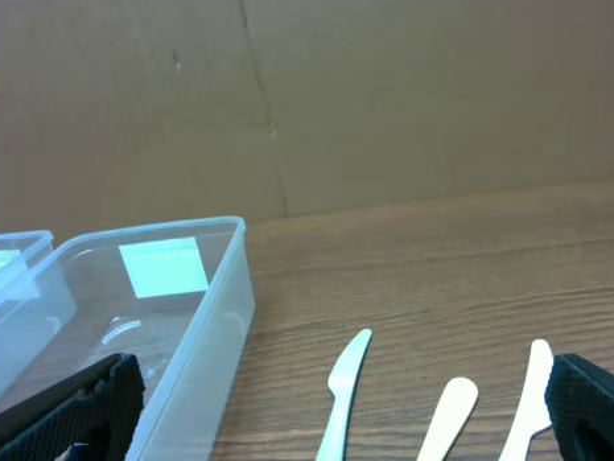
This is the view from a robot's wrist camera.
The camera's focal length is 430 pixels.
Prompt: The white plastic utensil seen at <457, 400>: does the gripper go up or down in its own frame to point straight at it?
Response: down

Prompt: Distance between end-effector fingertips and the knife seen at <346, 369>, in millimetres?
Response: ~269 millimetres

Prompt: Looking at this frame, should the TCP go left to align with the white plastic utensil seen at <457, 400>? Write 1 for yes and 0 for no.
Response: 0

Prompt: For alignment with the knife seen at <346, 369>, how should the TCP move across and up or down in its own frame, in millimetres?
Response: right by 6 millimetres; down by 184 millimetres

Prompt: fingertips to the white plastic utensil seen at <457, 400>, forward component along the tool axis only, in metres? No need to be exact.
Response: ~0.15 metres

